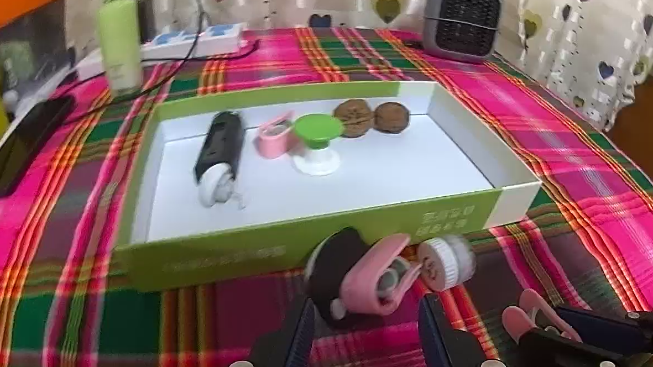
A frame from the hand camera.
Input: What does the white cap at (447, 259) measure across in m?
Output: approx. 0.027 m
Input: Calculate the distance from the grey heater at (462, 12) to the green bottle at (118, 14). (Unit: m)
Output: approx. 0.436 m
